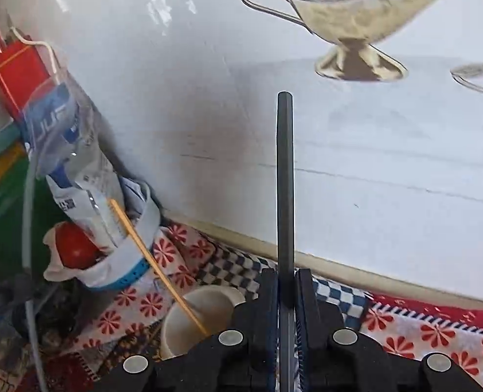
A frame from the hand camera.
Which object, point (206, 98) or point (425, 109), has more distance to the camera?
point (206, 98)

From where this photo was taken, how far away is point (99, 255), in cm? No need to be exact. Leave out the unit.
43

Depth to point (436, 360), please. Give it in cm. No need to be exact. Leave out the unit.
6

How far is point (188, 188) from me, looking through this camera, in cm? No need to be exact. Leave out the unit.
40

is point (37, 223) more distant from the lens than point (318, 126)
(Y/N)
Y

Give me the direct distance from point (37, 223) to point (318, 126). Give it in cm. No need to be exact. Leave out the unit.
51

